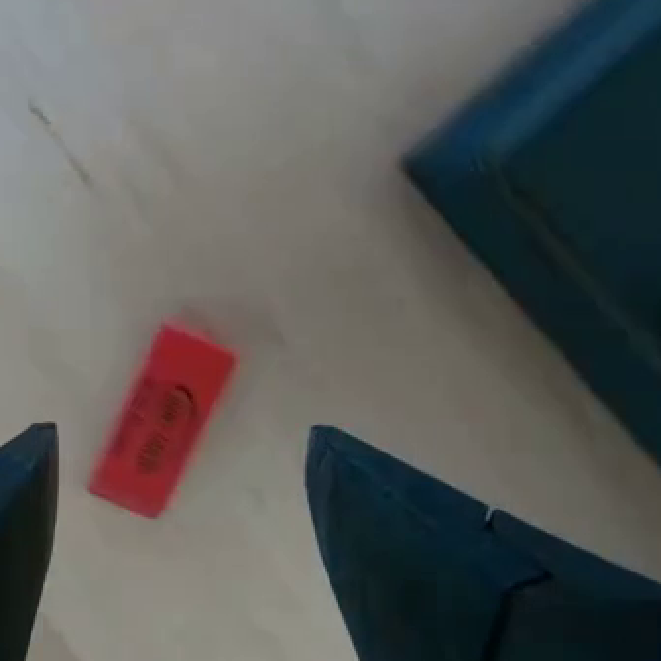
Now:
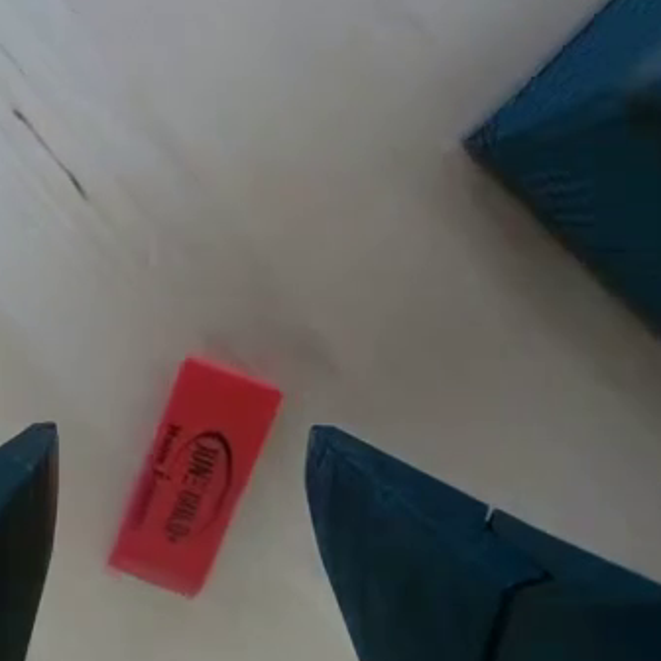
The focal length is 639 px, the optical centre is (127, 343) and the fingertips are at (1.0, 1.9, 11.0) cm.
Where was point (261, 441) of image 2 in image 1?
[218, 394]
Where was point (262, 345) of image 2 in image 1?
[224, 316]
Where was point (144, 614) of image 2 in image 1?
[117, 536]
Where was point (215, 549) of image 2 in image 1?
[178, 480]
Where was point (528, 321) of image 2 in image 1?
[438, 312]
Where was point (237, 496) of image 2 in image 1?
[197, 437]
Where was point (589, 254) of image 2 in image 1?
[492, 265]
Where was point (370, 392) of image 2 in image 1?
[309, 359]
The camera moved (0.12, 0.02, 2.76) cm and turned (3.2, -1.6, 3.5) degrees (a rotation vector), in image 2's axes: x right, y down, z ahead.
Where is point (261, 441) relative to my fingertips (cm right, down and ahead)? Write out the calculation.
Match in image 1: (218, 394)
Lens distortion: small
Without the rotation = (218, 394) rotated by (-3.2, 1.6, -3.5) degrees = (241, 424)
Parallax in x = 241 - 261 = -20 px
Pixels from centre = 241 - 127 = 114 px
Depth = (focal length * move right - pixels from centre * move ahead) / parallax = (639 * 0.12 - 114 * 2.76) / (-20) = (76.68 - 314.64) / (-20) = -237.96 / (-20) = 11.9 cm
Right of the camera = (x - centre x) * depth / focal length = (261 - 127) * 11.9 / 639 = 2.5 cm
Down from the camera = (y - centre y) * depth / focal length = (441 - 343) * 11.9 / 639 = 1.8 cm
From the fingertips = (right, down, depth) - fingertips = (2.5, 1.8, 11.9) - (1.0, 1.9, 11.0) = (1.5, -0.1, 0.9) cm
Between the fingers? maybe
